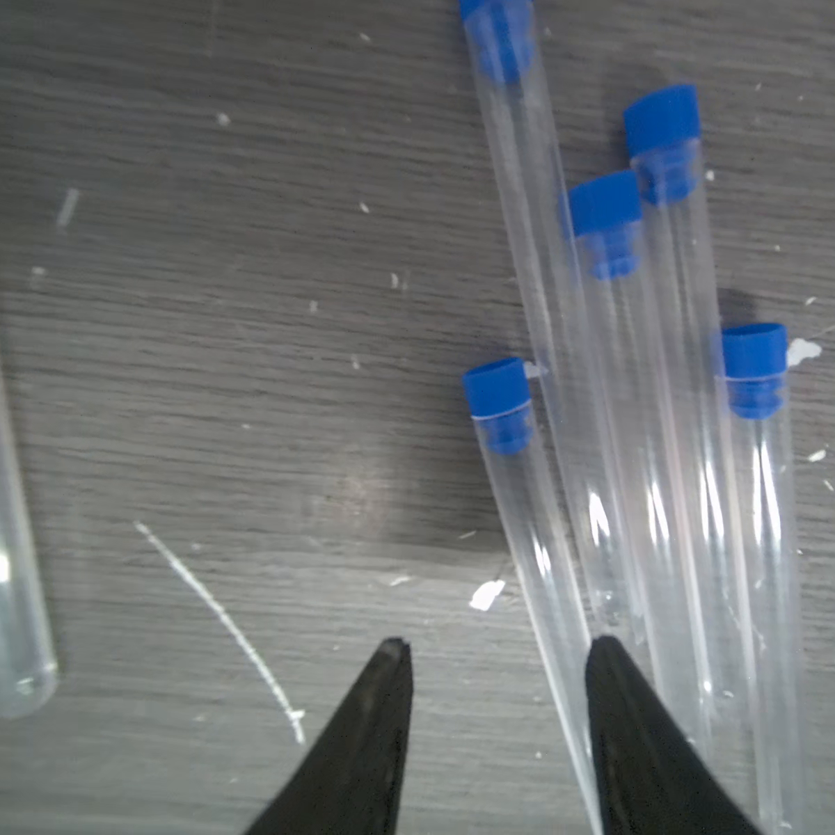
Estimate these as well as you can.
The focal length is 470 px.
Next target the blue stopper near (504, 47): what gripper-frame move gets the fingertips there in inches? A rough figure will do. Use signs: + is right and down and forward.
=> [0, -4, 2]
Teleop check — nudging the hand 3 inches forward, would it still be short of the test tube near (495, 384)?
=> No
